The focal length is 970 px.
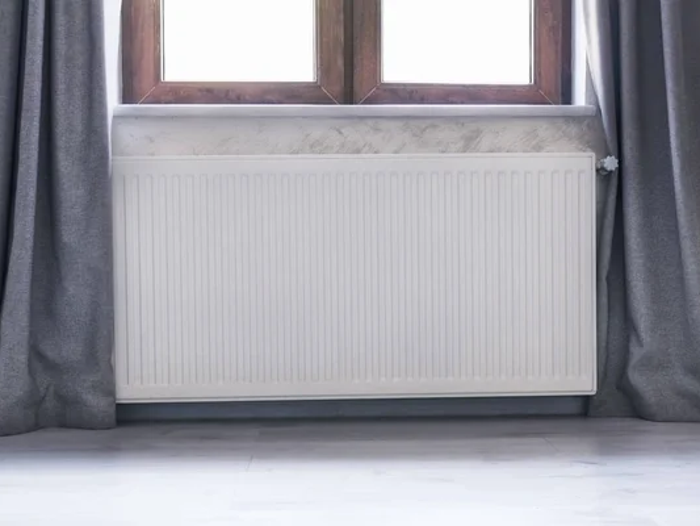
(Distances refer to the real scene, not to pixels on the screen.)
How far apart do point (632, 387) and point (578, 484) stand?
2.30 ft

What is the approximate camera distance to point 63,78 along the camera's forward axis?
7.46 feet

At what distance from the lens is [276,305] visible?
7.76ft

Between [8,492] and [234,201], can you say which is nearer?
[8,492]

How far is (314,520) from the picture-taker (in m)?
1.59

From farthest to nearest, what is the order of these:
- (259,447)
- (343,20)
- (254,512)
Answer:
(343,20) → (259,447) → (254,512)

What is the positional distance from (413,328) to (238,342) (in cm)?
43

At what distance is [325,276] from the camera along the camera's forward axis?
2367 mm

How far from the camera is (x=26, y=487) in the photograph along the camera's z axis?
71.2 inches

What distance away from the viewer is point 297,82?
2570 mm

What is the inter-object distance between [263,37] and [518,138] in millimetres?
726

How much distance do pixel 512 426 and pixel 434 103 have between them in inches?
34.0

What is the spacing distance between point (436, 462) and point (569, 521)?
0.45m

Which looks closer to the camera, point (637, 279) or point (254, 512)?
point (254, 512)

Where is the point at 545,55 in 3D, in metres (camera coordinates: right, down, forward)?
(0.53, -0.56, 2.62)

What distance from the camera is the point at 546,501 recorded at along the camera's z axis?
5.54 ft

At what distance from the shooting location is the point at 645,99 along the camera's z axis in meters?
2.42

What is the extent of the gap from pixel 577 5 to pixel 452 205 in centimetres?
66

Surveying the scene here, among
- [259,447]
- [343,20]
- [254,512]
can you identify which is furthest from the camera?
[343,20]

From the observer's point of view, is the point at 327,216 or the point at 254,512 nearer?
the point at 254,512

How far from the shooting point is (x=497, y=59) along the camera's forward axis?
8.68ft

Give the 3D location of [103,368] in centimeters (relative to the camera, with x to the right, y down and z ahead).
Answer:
(-59, 25, 231)

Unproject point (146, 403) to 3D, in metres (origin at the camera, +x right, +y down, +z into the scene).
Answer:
(-0.51, 0.35, 2.44)
